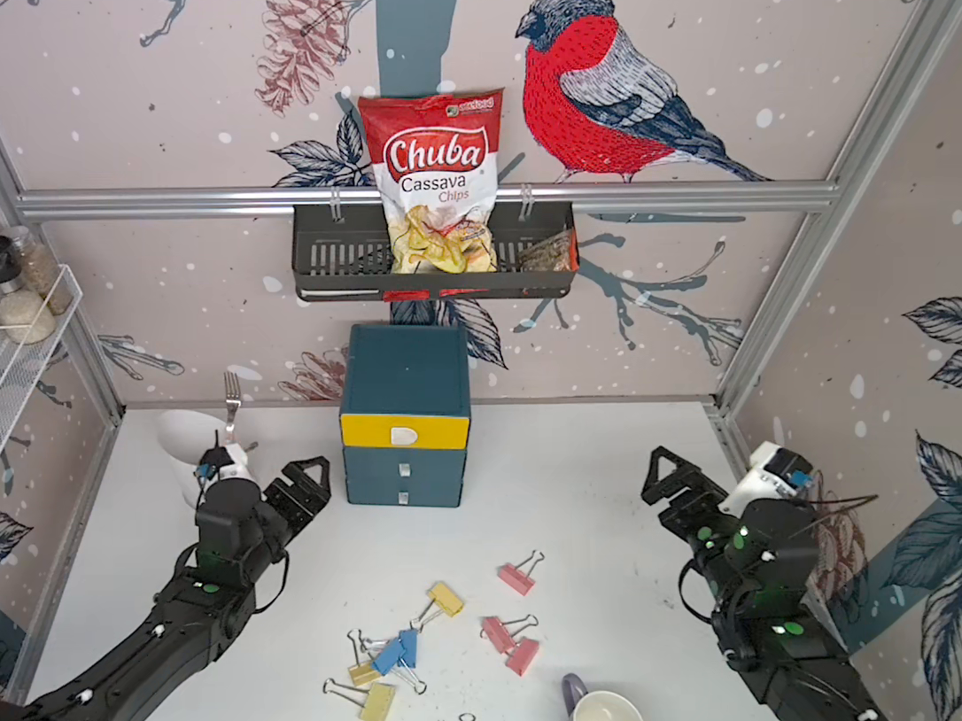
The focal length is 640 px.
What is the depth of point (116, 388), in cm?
124.6
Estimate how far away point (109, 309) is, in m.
1.114
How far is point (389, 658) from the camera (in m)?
0.897
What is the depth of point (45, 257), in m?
0.862
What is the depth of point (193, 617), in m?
0.598
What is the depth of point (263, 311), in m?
1.135
